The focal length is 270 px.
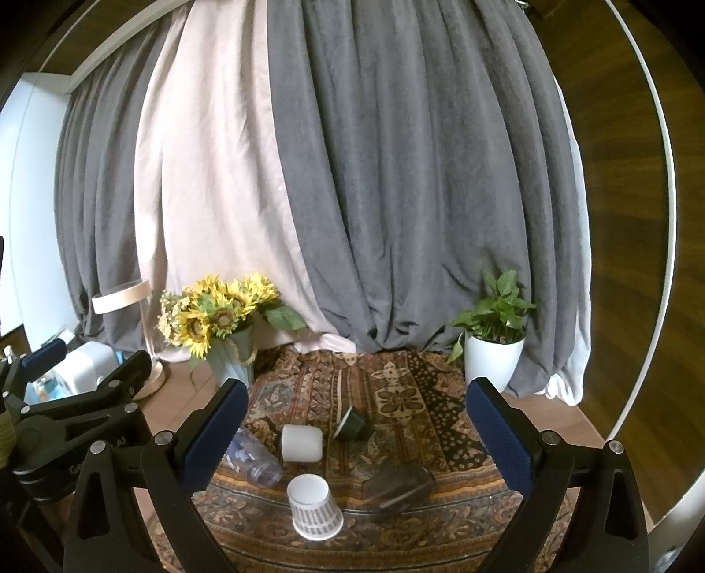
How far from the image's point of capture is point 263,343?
27.35 inches

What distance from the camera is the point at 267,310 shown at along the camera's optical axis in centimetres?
61.7

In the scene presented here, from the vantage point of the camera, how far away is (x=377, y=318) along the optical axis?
663mm

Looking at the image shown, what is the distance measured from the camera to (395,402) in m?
0.564

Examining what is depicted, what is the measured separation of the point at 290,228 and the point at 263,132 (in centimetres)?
26.9

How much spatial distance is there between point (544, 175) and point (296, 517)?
0.680 metres

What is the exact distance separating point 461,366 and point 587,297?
367mm

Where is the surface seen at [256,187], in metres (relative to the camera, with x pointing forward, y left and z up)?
(0.557, 0.229, 0.263)

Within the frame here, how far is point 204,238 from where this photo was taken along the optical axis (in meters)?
0.594

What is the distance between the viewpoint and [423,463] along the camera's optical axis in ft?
1.297

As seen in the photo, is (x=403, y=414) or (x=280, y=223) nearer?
(x=403, y=414)

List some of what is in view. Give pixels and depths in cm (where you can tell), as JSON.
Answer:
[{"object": "white paper cup", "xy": [314, 506], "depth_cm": 24.8}, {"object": "plain white cup", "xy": [302, 443], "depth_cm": 38.8}, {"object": "dark green cup", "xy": [351, 424], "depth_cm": 43.6}, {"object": "white pot", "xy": [491, 357], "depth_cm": 49.9}, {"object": "patterned cloth", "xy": [396, 396], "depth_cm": 58.5}, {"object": "smoky glass", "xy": [398, 485]}]

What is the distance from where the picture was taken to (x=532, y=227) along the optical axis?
1.472 ft

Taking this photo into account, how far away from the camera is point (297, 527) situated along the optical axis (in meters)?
0.269

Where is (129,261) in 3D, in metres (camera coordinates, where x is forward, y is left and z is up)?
(0.638, 0.728, 0.132)

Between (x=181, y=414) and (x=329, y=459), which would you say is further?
(x=181, y=414)

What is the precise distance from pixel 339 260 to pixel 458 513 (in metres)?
0.535

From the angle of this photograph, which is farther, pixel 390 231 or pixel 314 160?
pixel 390 231
